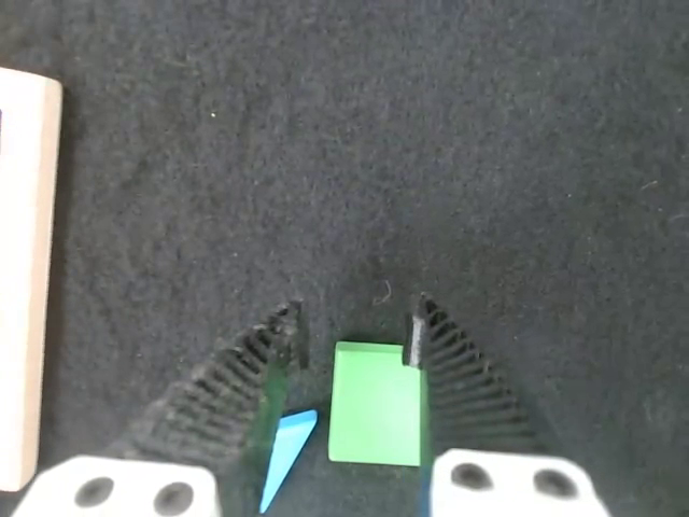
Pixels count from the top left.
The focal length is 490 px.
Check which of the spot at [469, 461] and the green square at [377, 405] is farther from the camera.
the green square at [377, 405]
